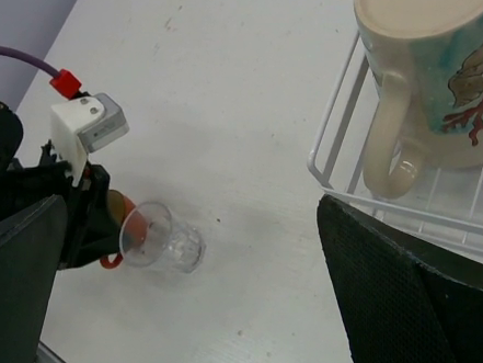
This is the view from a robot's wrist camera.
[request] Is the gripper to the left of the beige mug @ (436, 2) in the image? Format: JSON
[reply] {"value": true}
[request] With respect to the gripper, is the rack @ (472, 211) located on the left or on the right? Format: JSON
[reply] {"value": "right"}
